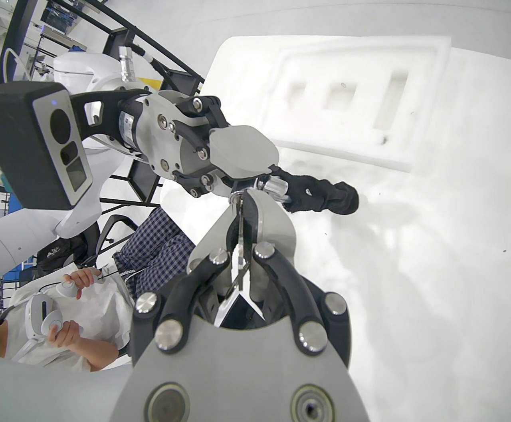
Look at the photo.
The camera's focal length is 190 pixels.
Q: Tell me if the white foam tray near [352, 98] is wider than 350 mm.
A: no
